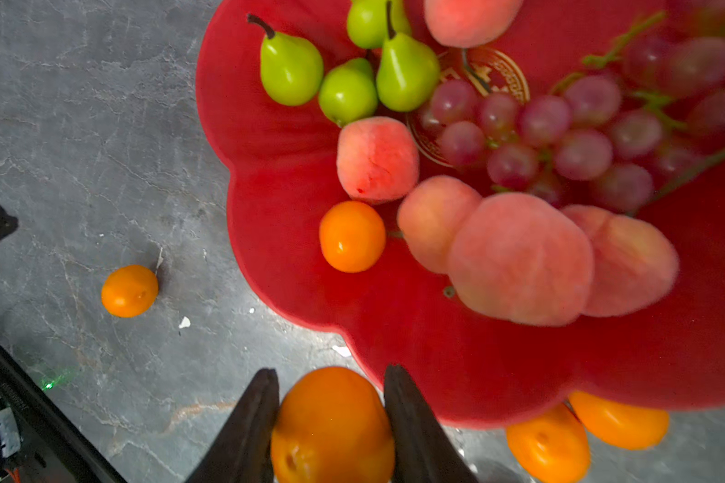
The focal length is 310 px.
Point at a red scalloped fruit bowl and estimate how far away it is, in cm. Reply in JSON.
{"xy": [688, 354], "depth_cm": 10.4}
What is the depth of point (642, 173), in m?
0.110
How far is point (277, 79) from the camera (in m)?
0.149
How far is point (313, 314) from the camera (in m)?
0.139
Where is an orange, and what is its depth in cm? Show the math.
Pixel: (331, 432)
Edge pixels: (275, 424), (389, 424)
Apparent size = 389 − 275 = 114 px
Actual size ≈ 2.8 cm
Distance from the camera = focal length × actual size / apparent size = 310 × 2.8 / 114 = 7.6 cm
